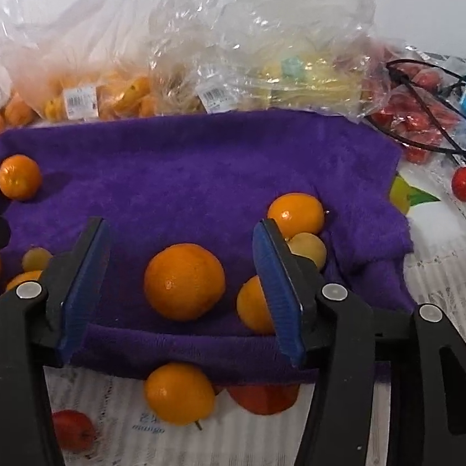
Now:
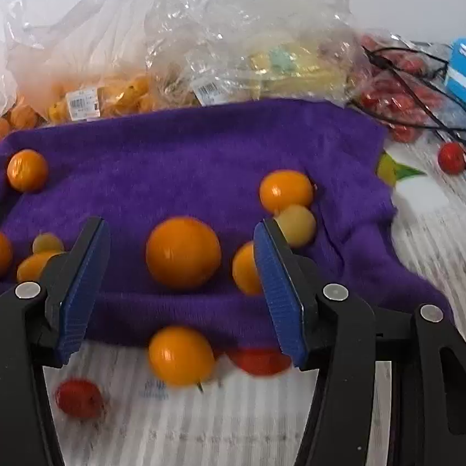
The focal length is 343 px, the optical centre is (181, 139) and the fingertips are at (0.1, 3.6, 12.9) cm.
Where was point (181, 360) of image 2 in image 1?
[180, 400]
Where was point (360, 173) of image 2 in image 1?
[376, 201]
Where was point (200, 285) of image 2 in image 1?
[202, 316]
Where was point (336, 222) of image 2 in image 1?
[347, 252]
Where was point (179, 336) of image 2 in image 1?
[179, 375]
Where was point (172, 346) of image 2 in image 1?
[171, 386]
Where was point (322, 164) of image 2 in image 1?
[335, 186]
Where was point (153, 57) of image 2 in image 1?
[157, 58]
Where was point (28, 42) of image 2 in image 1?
[21, 41]
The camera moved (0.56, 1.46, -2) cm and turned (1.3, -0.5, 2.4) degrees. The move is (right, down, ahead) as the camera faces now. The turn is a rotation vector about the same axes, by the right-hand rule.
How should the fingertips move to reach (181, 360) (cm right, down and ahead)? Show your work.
Same point in image 1: (180, 400)
Lens distortion: too large to triangulate
Depth ≈ 13.6 cm
Right of the camera ≈ 0.0 cm
Down from the camera ≈ 10.3 cm
Offset = (right, down, depth) − fingertips = (0.0, 10.3, 13.6) − (0.1, 3.6, 12.9) = (-0.1, 6.7, 0.7) cm
Would closing now pinch that exact spot? no
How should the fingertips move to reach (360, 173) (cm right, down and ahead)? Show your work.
Same point in image 1: (376, 201)
Lens distortion: too large to triangulate
Depth ≈ 19.7 cm
Right of the camera ≈ 11.5 cm
Down from the camera ≈ 2.2 cm
Offset = (right, down, depth) − fingertips = (11.5, 2.2, 19.7) − (0.1, 3.6, 12.9) = (11.4, -1.4, 6.8) cm
Would closing now pinch that exact spot? no
